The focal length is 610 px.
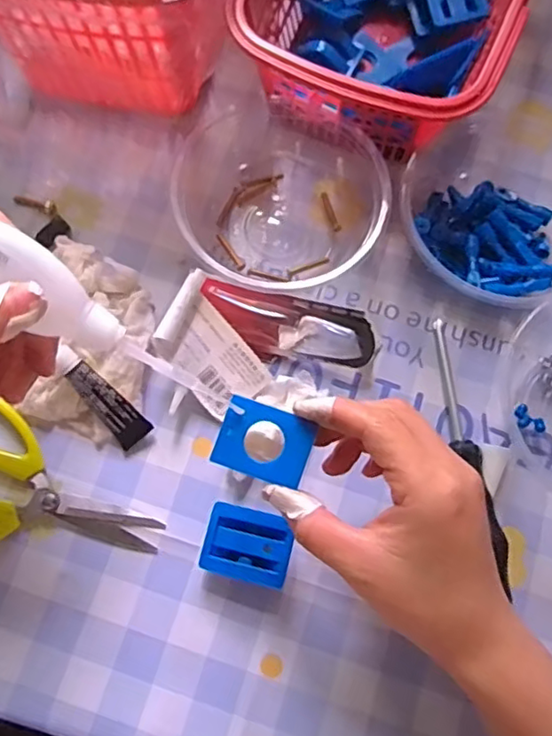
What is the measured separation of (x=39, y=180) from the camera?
1.236 feet

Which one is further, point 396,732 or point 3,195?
point 3,195

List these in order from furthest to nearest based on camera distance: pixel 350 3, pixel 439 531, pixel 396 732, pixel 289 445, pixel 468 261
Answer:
pixel 350 3
pixel 468 261
pixel 396 732
pixel 289 445
pixel 439 531

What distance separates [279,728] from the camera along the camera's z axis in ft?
0.965

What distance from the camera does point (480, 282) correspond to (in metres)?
0.345

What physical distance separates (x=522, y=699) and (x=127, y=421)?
0.225 meters

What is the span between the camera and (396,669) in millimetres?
302

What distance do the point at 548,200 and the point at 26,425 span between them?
0.335 metres

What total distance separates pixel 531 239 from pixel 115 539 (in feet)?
0.954

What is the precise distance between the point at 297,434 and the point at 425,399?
0.109 m

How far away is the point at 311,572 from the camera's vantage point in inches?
12.47

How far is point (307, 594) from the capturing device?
0.312m

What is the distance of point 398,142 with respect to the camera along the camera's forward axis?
36.2 cm

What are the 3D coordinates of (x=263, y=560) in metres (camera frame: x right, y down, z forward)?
(-0.007, 0.098, 0.304)

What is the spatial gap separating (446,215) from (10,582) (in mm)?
312

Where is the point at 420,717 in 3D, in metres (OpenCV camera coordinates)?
(0.071, 0.174, 0.295)

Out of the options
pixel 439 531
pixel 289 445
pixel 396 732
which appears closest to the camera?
pixel 439 531

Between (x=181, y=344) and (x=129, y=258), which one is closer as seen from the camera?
(x=181, y=344)

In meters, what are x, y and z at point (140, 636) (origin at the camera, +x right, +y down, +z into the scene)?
(-0.069, 0.137, 0.305)

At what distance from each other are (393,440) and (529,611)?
148 millimetres

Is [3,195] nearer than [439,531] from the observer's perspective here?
No

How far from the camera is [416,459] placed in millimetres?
238

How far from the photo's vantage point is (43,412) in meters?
0.329
